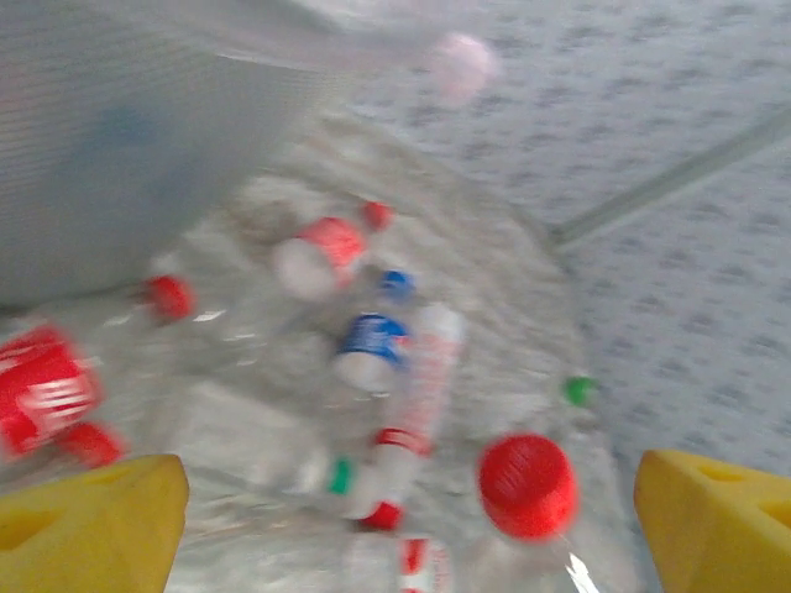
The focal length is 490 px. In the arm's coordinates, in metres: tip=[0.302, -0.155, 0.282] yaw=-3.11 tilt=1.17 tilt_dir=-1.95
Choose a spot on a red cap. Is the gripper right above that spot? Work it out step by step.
Red cap: at (168, 293)
Spot straight below the gripper: (66, 551)
Gap right in the image ≈ 0.000 m
Gap up in the image ≈ 0.143 m
Image right, in the arm's axes = (cos(yaw), sin(yaw)) = (cos(-3.11), sin(-3.11)) = (-1.000, -0.032)
Image up, in the arm's axes = (-sin(yaw), cos(yaw)) = (0.032, -1.000)
Move = gap right × image right + gap up × image up = 0.000 × (-1.000, -0.032) + 0.143 × (0.032, -1.000) = (0.005, -0.143) m
Goal = tip + move = (0.302, -0.155) + (0.005, -0.143) = (0.307, -0.298) m
Distance to move = √(0.005² + (-0.143)²) = 0.143 m
Lined up (within 0.02 m)? 0.143 ≥ 0.02, so no
